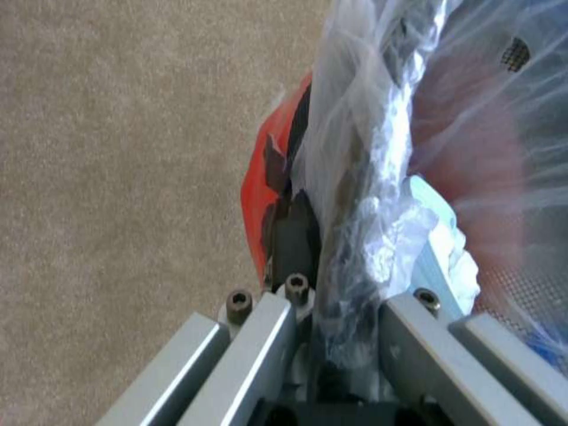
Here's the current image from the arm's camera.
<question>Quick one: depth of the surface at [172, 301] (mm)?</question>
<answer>It's roughly 467 mm from the lens.</answer>
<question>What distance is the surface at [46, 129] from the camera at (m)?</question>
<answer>Looks like 0.42 m.</answer>
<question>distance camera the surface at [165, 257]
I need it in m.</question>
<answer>Depth: 0.47 m.</answer>
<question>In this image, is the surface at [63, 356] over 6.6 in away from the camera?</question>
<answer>Yes.</answer>
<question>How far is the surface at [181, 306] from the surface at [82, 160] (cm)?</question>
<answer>Approximately 23 cm.</answer>
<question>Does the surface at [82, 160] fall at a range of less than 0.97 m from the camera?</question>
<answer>Yes.</answer>
